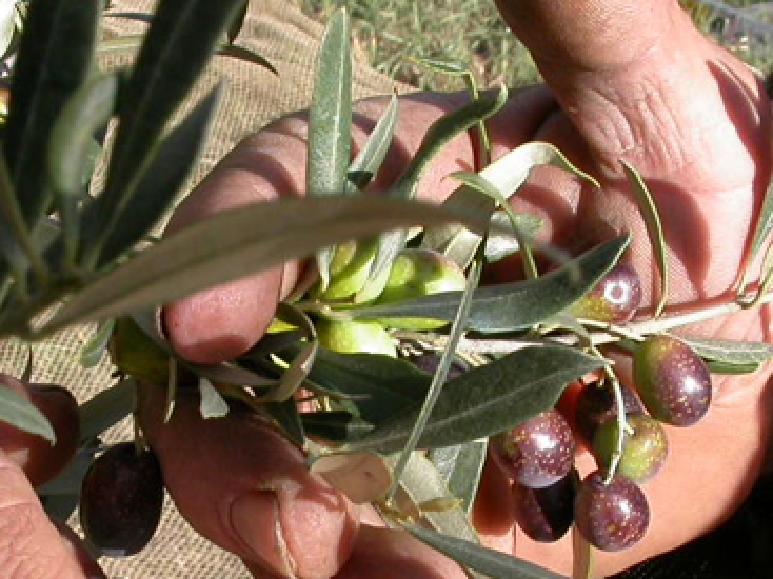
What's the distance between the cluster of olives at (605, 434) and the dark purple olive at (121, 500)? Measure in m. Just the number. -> 0.089
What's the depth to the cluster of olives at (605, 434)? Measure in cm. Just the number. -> 41.6
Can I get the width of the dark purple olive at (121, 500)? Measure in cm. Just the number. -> 1.5
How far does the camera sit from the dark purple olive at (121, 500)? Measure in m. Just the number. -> 0.416
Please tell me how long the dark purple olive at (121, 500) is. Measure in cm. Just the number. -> 2.1
